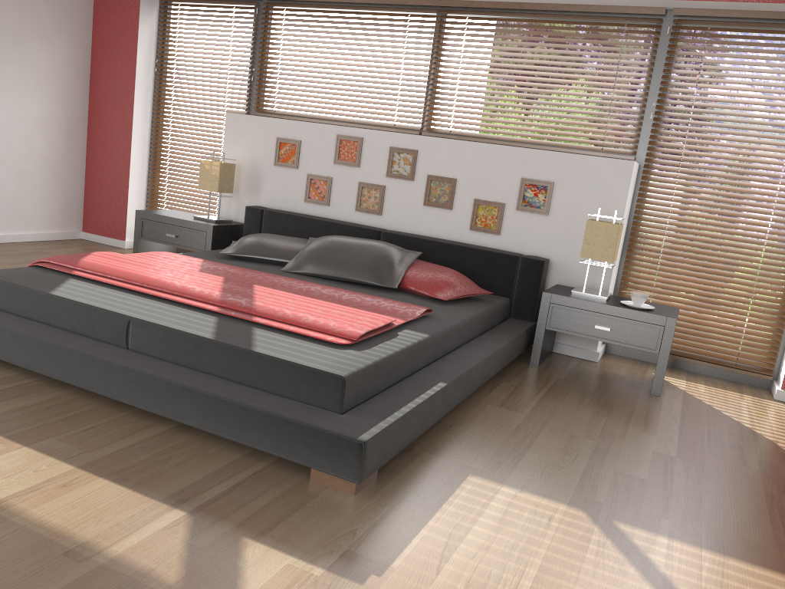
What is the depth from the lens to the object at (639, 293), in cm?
366.1
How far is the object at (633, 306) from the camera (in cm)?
368.8
